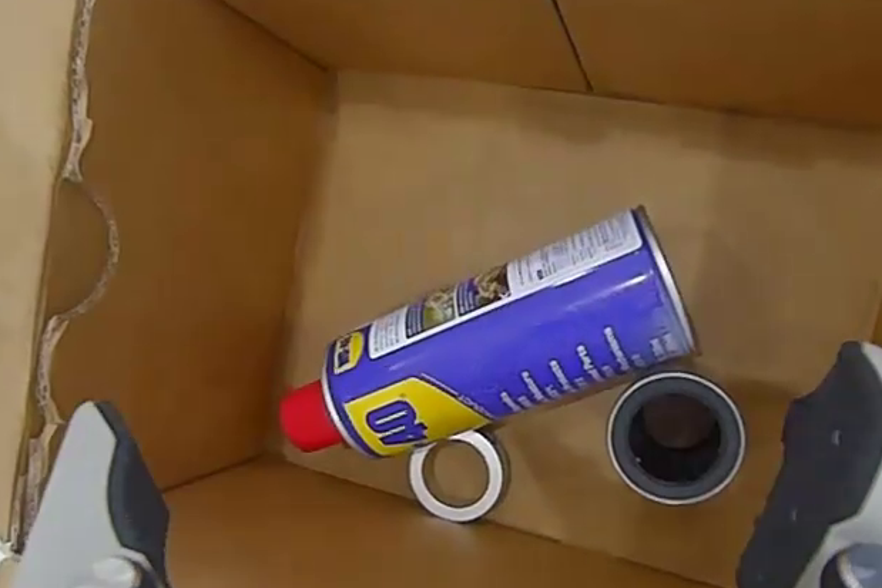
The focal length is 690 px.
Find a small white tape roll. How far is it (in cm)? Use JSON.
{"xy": [483, 444], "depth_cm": 34.1}
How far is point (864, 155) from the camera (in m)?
0.293
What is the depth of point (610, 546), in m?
0.341
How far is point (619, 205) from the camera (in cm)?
32.5
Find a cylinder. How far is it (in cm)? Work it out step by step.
Position in the image: (673, 429)
Endpoints: (609, 437), (744, 437)
Span in the image = 744 - 609 = 135 px
Real span ≈ 5.1 cm
Distance from the camera = focal length · real span / span in the image = 690 · 5.1 / 135 = 26.1 cm
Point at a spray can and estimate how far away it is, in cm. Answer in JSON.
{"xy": [579, 313], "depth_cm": 26.9}
